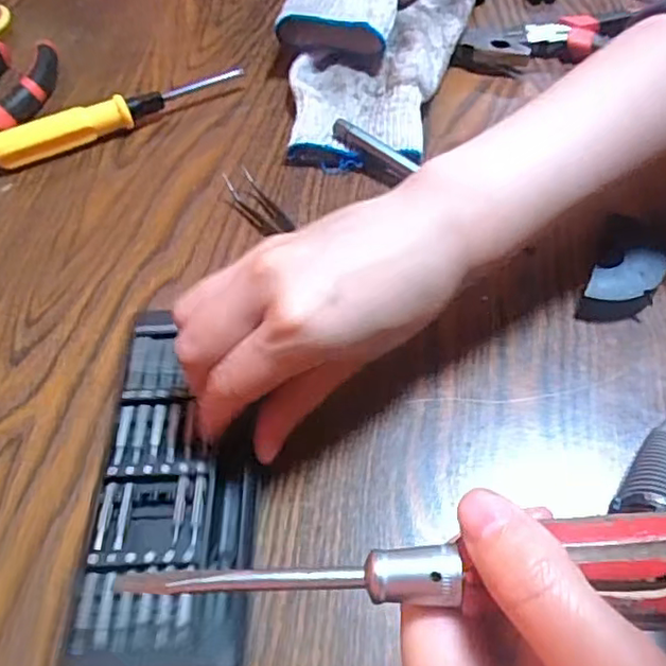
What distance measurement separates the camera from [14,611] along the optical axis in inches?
9.63

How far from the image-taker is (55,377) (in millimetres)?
309

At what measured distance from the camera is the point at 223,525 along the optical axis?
253 millimetres

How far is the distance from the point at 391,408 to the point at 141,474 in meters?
0.107

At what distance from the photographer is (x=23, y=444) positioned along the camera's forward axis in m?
0.288

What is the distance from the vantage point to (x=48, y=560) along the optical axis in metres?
0.256

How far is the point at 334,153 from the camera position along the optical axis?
38.5 centimetres

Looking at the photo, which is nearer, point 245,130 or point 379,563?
point 379,563

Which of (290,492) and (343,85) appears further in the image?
(343,85)

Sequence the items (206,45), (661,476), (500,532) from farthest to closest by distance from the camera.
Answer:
(206,45) → (661,476) → (500,532)

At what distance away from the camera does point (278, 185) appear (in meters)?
0.383

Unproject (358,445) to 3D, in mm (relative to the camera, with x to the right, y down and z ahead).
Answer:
(12, 49, 278)

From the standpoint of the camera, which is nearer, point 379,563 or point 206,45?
point 379,563

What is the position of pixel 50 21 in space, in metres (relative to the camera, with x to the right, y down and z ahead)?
(-0.210, -0.232, 0.502)

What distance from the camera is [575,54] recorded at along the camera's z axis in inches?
17.21

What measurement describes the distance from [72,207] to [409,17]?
247 millimetres

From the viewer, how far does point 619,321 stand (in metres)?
0.307

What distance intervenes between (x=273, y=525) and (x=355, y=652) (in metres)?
0.057

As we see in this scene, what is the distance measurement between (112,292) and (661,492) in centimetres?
27.3

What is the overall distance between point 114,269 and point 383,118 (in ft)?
0.598

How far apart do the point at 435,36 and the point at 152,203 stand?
21.3cm

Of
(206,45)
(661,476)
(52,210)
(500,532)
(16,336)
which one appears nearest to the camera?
(500,532)

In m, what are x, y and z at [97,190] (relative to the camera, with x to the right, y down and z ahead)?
(-0.138, -0.083, 0.391)
